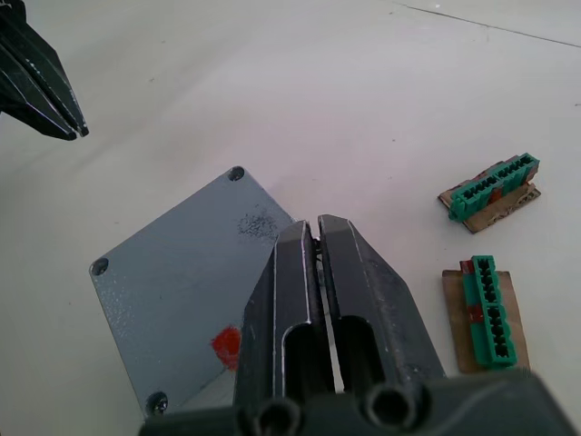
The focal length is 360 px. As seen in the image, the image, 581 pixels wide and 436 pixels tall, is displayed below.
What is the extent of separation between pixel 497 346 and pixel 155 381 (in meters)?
0.119

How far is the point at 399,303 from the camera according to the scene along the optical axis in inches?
2.58

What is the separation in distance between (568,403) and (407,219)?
96 mm

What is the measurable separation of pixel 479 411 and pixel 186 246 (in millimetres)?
113

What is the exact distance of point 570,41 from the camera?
0.248 m

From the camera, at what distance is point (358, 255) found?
7.4 centimetres

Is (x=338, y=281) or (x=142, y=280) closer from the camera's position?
(x=338, y=281)

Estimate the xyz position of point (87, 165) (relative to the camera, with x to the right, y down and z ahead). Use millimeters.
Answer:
(-149, -37, 258)

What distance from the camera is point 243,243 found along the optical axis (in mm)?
135

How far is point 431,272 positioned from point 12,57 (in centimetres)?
19.6

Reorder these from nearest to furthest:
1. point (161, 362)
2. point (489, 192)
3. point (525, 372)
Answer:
point (525, 372), point (161, 362), point (489, 192)

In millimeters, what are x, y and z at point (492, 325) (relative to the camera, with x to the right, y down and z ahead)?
(78, 42, 134)

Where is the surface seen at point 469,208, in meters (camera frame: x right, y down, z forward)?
(0.085, -0.004, 0.167)

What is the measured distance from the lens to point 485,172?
185mm

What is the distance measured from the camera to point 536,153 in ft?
0.642

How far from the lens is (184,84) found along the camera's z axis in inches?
11.87

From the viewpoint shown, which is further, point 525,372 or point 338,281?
point 338,281

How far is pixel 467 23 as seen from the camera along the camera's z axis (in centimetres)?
28.0

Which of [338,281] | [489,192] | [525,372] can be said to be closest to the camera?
[525,372]

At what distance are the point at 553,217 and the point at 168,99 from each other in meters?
0.277

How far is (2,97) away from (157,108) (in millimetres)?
157

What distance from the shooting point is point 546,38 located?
253 millimetres

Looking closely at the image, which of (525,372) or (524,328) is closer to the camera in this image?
(525,372)
